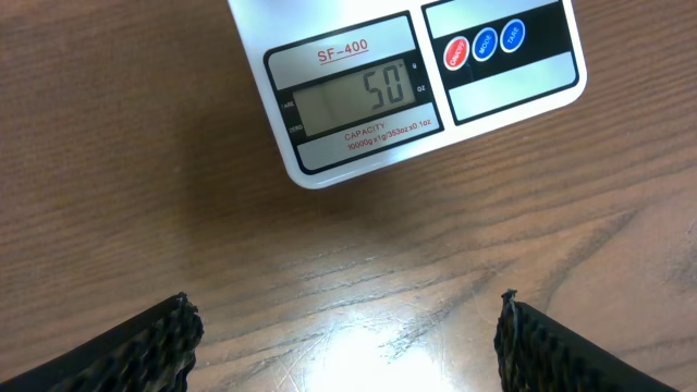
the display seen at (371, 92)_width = 19 mm
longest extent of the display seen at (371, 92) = 51 mm
